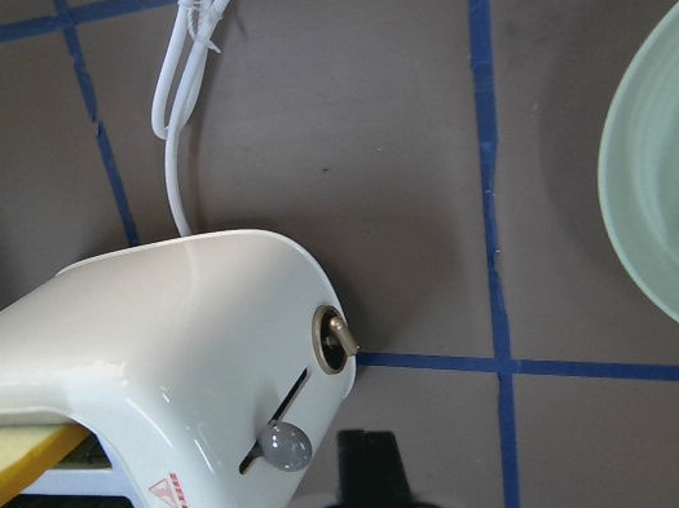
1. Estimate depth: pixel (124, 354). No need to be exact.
Depth: 26 cm.
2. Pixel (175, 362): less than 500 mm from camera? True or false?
True.
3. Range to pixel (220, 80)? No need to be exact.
35 cm from the camera.
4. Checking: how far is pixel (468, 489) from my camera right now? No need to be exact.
42 cm, roughly.
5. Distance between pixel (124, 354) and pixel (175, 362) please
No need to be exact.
My estimate is 2 cm.
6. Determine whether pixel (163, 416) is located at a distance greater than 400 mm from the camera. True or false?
False.
